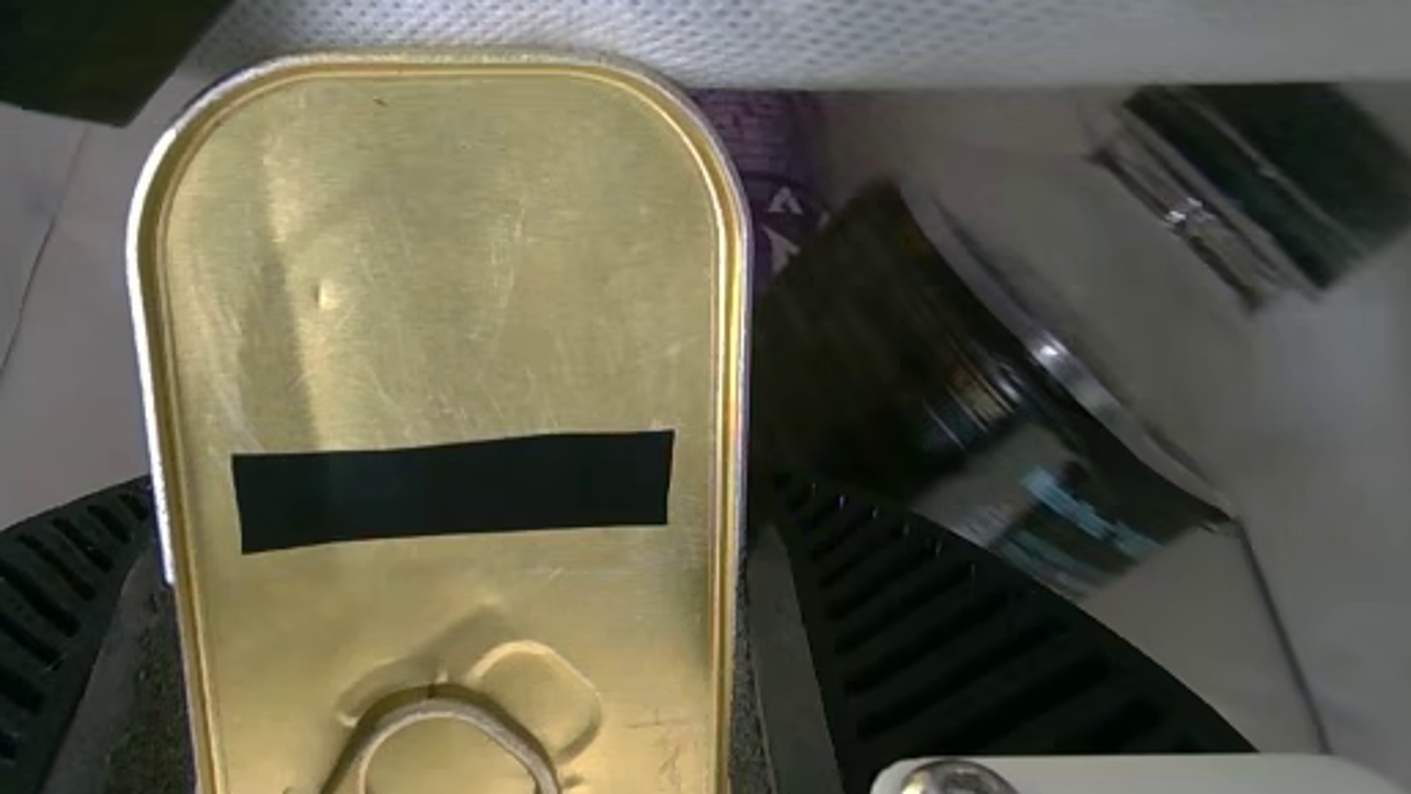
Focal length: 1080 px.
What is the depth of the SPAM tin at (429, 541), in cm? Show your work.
Real size ~ 5.4 cm
Edges: (163, 541), (739, 541)
Size in pixels = 739 - 163 = 576 px
Depth = focal length * real size / size in pixels = 1080 * 5.4 / 576 = 10.1 cm
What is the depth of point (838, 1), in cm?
10.2
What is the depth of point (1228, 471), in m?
0.257
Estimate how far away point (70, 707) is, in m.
0.082
